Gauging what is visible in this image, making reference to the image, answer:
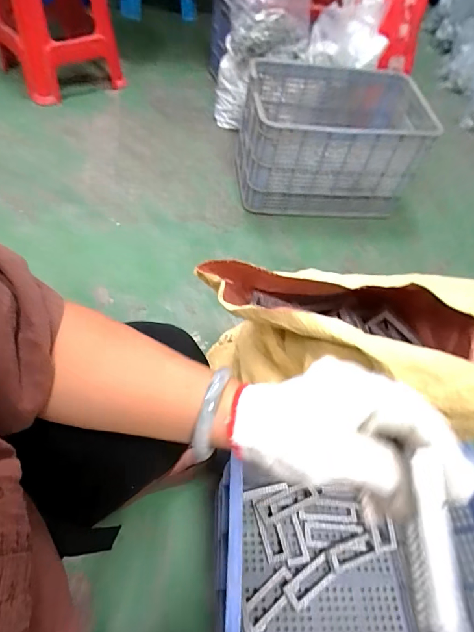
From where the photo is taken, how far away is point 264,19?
141.7 centimetres

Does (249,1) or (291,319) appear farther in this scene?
(249,1)

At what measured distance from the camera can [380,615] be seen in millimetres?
599

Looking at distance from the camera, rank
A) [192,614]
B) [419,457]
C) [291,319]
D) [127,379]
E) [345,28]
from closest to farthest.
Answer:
[419,457]
[127,379]
[291,319]
[192,614]
[345,28]

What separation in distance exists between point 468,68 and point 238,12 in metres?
1.433

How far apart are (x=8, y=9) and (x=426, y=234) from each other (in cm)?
165.2

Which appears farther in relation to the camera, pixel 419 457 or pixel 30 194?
pixel 30 194

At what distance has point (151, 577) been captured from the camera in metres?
0.625

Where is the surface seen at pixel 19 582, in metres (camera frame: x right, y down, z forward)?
(-0.117, 0.143, 0.175)

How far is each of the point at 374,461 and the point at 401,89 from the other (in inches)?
55.98

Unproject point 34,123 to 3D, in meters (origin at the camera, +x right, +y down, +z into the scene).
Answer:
(-0.792, -0.723, 1.496)

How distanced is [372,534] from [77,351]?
2.174ft

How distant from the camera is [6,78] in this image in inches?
62.31

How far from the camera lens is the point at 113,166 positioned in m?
1.321

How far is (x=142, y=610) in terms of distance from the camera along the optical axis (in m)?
0.582

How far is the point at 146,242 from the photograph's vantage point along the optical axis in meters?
1.122

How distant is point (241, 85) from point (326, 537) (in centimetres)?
149.1

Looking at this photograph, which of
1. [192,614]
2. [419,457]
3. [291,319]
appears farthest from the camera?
[192,614]

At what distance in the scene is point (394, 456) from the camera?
0.212 m

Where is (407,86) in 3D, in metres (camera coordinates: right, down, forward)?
(0.527, -0.703, 1.306)

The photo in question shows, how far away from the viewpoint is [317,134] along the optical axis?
1.086 metres

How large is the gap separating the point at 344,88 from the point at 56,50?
103.2cm

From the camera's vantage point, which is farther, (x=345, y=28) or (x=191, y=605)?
(x=345, y=28)
